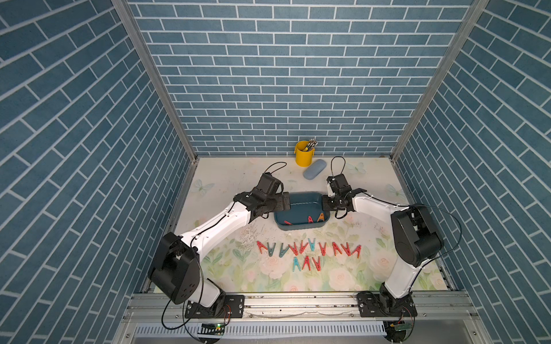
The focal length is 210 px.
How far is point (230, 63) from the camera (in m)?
0.87
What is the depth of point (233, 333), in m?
0.71
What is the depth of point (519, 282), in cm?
60.6
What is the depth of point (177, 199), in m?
1.09
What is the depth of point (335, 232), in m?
0.94
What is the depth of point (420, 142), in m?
1.04
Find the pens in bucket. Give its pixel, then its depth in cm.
(312, 143), 105.9 cm
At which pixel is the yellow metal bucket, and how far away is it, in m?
(304, 156), 1.142 m
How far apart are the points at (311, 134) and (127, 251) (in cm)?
94.5
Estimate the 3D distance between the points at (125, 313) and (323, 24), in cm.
123.9
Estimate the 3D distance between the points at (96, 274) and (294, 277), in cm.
63.3
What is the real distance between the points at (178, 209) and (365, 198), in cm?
88.2
